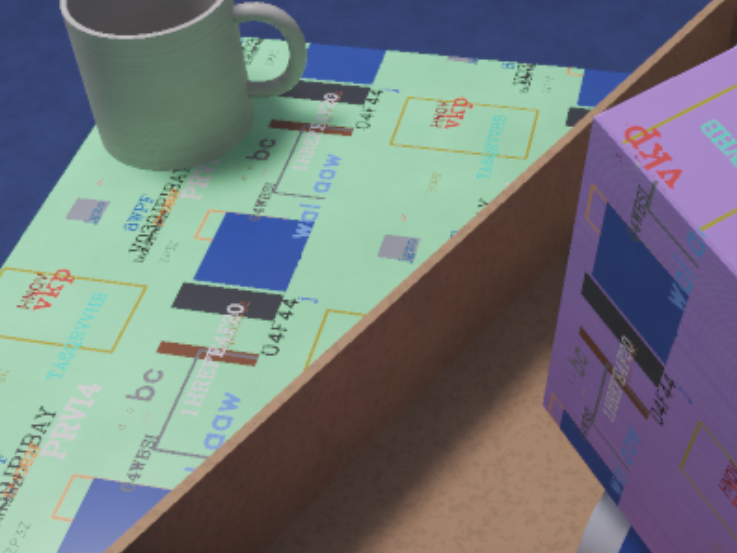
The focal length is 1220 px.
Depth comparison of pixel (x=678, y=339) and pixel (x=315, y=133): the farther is pixel (x=315, y=133).
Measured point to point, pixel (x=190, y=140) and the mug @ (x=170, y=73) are 0.05 m apart.
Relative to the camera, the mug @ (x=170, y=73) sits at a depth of 0.65 m.
